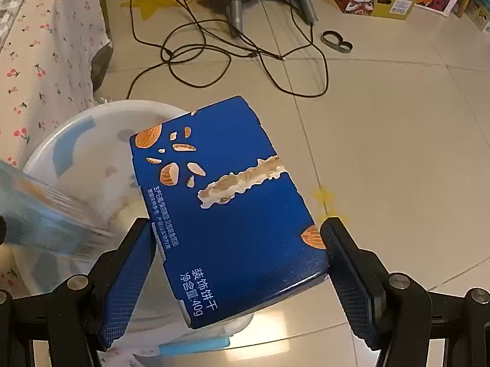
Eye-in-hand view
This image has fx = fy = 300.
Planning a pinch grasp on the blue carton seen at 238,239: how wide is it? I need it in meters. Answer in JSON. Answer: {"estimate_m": 0.057}
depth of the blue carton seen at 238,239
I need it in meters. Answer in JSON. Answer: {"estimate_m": 0.106}
